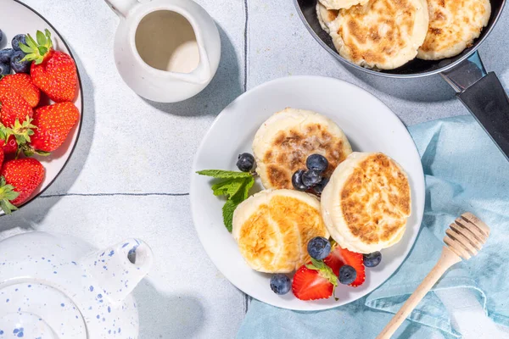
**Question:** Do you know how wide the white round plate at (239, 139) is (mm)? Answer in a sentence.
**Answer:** From the image, the width of the white round plate at (239, 139) is estimated at 211 millimetres.

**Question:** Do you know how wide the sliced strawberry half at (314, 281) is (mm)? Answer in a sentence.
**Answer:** From the image, the width of the sliced strawberry half at (314, 281) is estimated at 40 millimetres.

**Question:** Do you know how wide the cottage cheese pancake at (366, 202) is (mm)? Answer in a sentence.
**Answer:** From the image, the width of the cottage cheese pancake at (366, 202) is estimated at 86 millimetres.

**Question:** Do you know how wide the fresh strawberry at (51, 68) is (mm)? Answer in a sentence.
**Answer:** From the image, the width of the fresh strawberry at (51, 68) is estimated at 39 millimetres.

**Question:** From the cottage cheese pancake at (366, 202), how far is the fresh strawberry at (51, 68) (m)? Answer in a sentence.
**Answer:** Going straight from the cottage cheese pancake at (366, 202) to the fresh strawberry at (51, 68) covers 0.300 metres.

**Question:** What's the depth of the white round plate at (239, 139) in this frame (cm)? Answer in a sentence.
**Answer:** The white round plate at (239, 139) lies at roughly 83.7 centimetres from the camera.

